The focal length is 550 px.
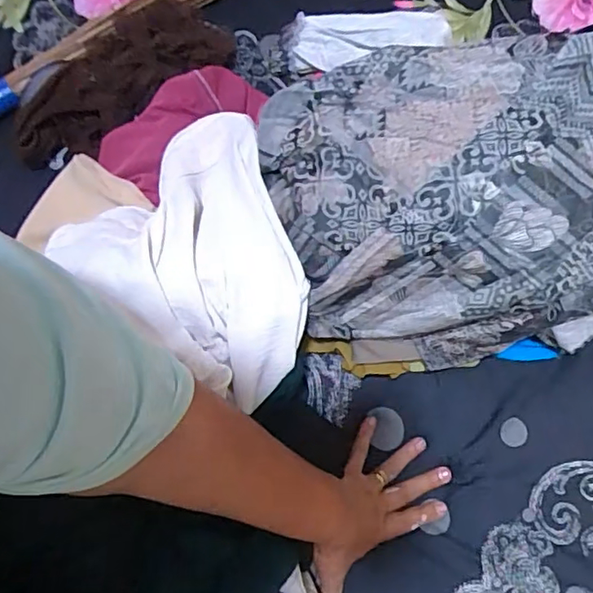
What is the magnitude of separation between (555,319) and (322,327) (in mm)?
204

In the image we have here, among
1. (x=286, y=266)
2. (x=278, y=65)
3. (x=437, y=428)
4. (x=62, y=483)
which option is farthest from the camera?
(x=437, y=428)

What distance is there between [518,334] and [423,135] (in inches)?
8.16

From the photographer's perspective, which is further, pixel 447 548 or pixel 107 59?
pixel 107 59

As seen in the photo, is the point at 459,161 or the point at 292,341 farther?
the point at 292,341

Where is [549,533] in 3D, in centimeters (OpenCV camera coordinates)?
(24.6, 23.0, 54.1)

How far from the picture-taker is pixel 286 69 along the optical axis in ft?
1.719

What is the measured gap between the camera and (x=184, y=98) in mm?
628

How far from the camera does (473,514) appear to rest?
1.837 feet

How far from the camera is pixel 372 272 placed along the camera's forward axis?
0.450 m

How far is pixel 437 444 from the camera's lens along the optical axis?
58.6 centimetres

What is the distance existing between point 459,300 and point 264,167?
0.648ft

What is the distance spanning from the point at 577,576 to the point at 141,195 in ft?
1.870

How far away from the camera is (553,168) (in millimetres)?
411

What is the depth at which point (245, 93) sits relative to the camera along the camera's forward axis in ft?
2.146

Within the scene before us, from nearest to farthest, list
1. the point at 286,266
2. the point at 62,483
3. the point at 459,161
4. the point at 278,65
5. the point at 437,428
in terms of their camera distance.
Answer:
the point at 62,483, the point at 459,161, the point at 286,266, the point at 278,65, the point at 437,428

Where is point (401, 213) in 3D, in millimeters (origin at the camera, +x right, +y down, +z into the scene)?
(80, -64, 425)

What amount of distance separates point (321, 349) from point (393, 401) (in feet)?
0.333

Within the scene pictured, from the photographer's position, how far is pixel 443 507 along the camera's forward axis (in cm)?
56.8

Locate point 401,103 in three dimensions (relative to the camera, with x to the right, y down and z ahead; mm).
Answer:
(81, -150, 428)

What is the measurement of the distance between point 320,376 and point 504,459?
0.672 feet

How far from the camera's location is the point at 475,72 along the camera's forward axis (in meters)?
0.422
